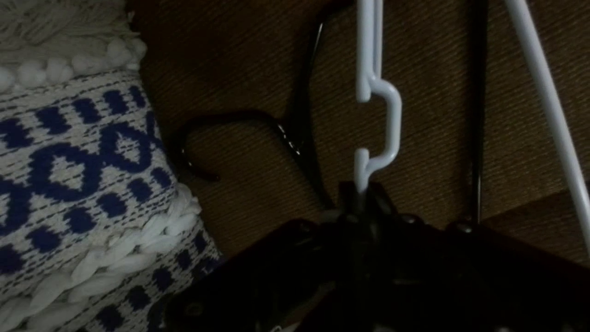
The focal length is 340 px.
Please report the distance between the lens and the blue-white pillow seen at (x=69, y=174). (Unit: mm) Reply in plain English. I'd estimate 214 millimetres.
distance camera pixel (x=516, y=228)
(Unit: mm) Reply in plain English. Pixel (x=516, y=228) sits about 242 millimetres away.
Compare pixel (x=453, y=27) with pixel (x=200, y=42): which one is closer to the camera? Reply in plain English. I'd say pixel (x=453, y=27).
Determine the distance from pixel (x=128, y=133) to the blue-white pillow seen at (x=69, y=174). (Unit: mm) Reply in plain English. The distance is about 46 millimetres.
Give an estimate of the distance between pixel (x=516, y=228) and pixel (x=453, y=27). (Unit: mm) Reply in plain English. Around 147 millimetres.
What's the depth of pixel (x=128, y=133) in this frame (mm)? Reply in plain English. I'd say 241 millimetres.
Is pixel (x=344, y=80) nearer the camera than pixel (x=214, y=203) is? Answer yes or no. Yes
